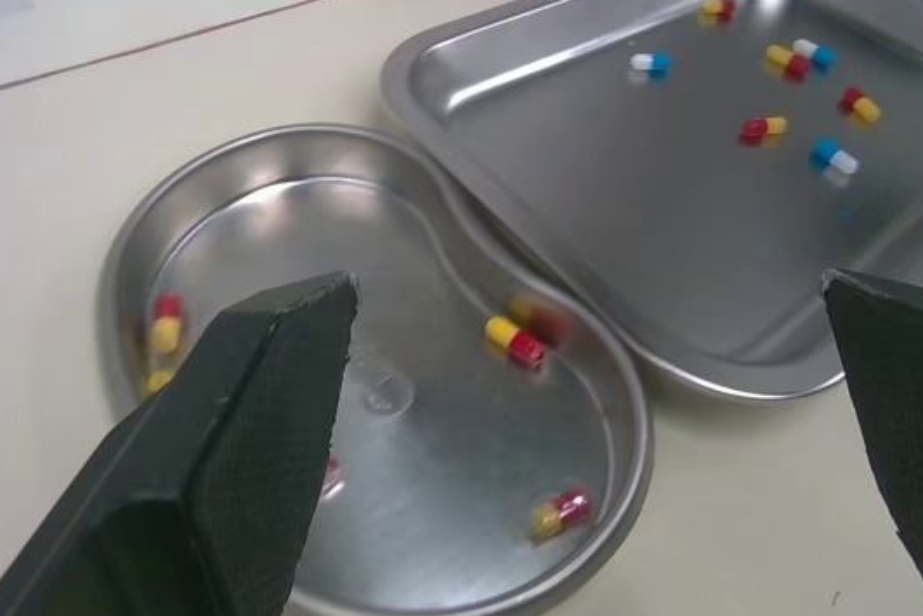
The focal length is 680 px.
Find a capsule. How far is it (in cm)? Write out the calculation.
Pixel: (521, 344)
Edge pixels: (486, 323), (542, 362)
Apparent span = √((542 − 486)² + (362 − 323)²) = 68 px
Actual span ≈ 2.1 cm
Depth = focal length × actual span ÷ apparent span = 680 × 2.1 ÷ 68 = 21.0 cm
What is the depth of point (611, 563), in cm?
17.1
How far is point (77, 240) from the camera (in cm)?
22.0
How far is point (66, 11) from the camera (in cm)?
30.7
